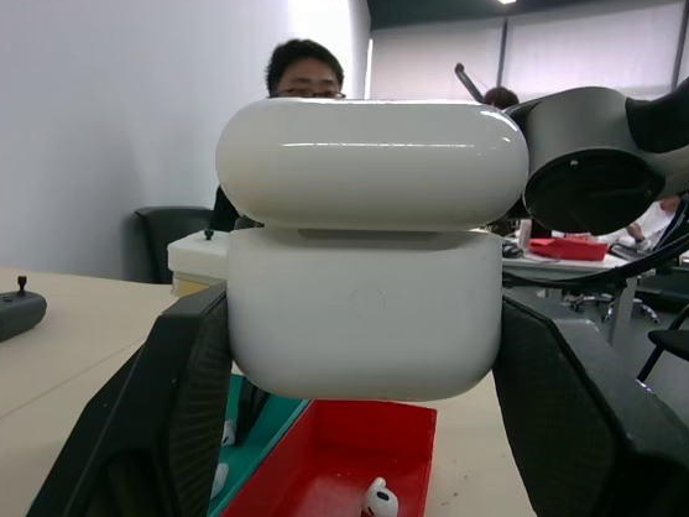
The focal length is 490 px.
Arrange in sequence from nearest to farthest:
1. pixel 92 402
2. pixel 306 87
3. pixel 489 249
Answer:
pixel 92 402
pixel 489 249
pixel 306 87

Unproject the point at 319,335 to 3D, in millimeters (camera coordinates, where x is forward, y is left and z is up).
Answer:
(84, 4, -13)

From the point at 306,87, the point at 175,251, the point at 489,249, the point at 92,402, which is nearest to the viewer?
the point at 92,402

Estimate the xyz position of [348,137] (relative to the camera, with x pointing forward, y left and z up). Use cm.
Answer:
(7.7, 0.0, 1.9)

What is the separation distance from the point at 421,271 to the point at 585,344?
2.7 centimetres

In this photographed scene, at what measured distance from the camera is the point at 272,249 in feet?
0.281

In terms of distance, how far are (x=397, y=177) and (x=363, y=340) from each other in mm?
28

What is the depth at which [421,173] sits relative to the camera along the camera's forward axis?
7.6 cm

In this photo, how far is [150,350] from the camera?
69 millimetres

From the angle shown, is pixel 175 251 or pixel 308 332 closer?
pixel 308 332

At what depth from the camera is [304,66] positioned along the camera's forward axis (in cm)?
94.6

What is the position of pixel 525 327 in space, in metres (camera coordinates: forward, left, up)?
(0.083, -0.030, -0.012)

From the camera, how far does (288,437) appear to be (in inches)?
10.80

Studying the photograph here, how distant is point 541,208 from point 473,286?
236 mm

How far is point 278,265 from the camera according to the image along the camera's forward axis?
0.278 ft

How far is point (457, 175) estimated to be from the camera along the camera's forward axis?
0.251 feet

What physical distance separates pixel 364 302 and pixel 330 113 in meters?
0.032

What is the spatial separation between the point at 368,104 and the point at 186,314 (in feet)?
0.149

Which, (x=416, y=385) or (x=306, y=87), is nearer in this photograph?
(x=416, y=385)

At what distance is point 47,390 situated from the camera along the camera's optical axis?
380mm

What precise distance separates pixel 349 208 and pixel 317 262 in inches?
0.47

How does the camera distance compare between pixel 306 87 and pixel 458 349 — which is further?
pixel 306 87

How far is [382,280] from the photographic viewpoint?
0.085 m
